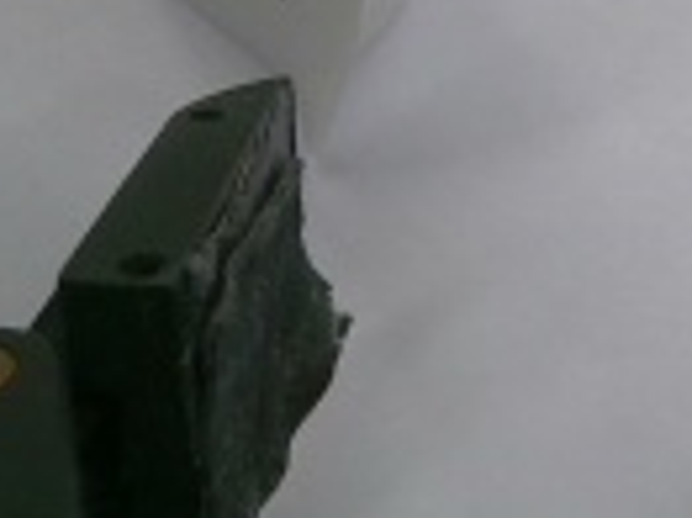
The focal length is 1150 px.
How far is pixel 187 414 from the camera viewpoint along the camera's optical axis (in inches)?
3.02

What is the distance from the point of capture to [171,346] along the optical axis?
7.5cm

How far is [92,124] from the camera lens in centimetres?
15.6

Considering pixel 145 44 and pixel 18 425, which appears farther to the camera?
pixel 145 44

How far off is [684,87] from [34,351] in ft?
0.437

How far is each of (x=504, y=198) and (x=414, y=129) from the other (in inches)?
0.65

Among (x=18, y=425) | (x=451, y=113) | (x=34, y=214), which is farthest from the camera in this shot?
(x=451, y=113)

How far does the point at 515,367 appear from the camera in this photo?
15.4 centimetres

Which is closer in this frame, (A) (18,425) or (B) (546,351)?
(A) (18,425)

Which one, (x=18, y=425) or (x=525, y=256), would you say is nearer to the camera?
(x=18, y=425)

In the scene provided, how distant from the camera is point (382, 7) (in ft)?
0.512

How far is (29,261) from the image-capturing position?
14.6 cm

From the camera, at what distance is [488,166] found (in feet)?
0.545

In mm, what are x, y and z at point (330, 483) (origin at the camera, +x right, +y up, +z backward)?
(-1, -27, -142)

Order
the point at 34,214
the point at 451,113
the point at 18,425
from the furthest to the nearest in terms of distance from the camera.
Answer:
the point at 451,113, the point at 34,214, the point at 18,425

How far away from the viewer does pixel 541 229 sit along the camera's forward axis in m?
0.164

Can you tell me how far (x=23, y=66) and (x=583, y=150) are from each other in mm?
81

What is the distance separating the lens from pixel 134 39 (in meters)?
0.163

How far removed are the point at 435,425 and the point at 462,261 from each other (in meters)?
0.024

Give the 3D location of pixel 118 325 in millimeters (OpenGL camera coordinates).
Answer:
(-14, -4, -75)

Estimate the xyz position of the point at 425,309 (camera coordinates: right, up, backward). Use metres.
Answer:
(0.011, -0.007, -0.155)

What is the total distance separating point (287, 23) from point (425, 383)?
0.050 meters
